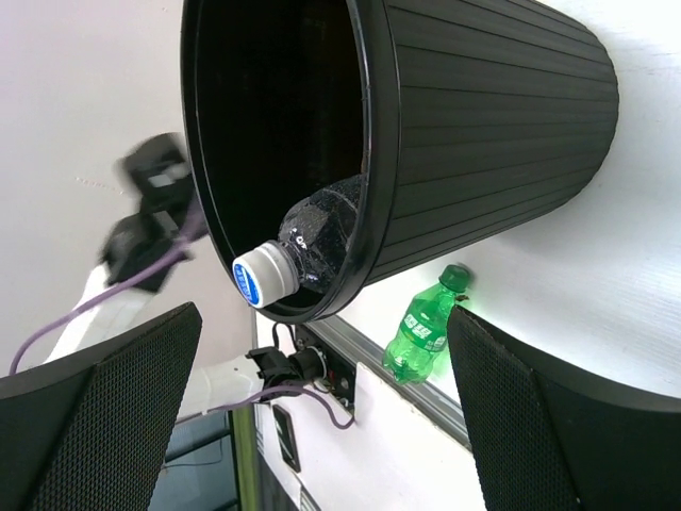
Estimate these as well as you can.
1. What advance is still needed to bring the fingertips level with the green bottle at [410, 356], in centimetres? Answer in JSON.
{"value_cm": 14.7}
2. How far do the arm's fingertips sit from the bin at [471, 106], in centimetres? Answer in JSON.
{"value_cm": 12.0}
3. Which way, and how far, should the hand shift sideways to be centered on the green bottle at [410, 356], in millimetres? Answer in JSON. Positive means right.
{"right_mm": 89}
